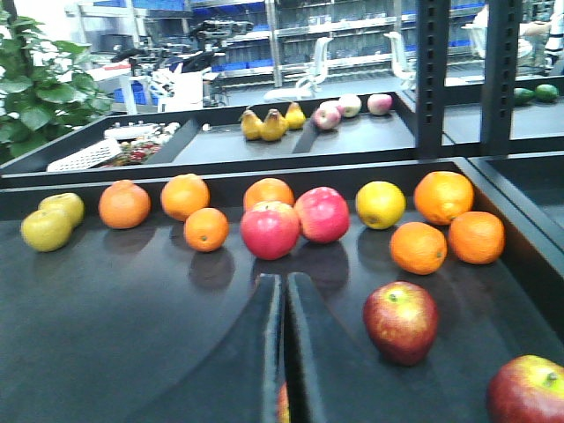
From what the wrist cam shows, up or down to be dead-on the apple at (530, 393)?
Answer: Down
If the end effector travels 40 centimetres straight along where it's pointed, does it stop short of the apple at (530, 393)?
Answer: No
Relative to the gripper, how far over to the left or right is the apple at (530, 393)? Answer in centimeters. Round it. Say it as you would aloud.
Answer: Right: nineteen centimetres
